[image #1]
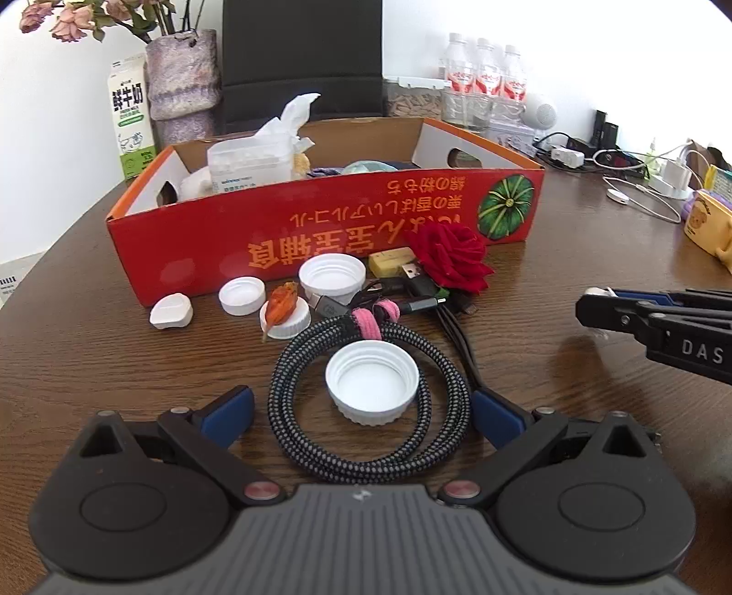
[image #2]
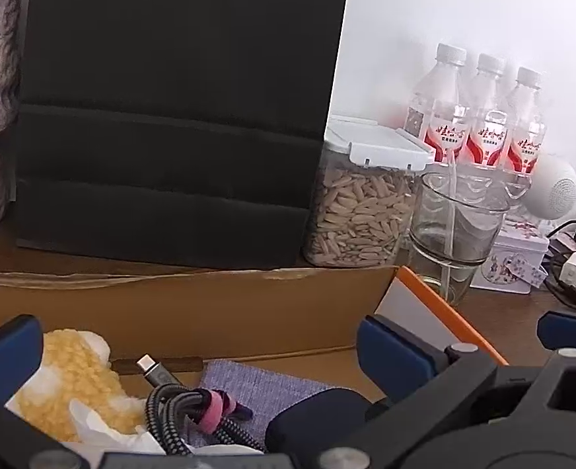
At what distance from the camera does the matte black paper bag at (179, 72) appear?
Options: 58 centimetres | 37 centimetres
37 centimetres
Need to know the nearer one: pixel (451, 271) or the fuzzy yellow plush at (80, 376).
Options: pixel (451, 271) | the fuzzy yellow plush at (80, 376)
the fuzzy yellow plush at (80, 376)
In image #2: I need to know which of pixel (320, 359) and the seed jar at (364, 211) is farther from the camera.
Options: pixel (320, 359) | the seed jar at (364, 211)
the seed jar at (364, 211)
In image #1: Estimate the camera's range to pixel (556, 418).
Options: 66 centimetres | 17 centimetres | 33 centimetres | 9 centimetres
9 centimetres
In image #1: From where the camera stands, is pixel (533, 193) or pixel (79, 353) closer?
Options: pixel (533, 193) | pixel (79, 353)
pixel (79, 353)
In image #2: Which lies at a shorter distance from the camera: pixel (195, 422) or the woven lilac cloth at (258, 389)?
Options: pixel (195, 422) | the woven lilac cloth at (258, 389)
pixel (195, 422)
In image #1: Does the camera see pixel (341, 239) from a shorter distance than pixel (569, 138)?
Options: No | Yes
Yes
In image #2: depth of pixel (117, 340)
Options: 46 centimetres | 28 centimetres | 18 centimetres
28 centimetres
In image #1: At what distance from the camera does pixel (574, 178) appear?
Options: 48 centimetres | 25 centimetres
48 centimetres
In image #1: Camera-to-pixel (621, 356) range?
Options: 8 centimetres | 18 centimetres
18 centimetres
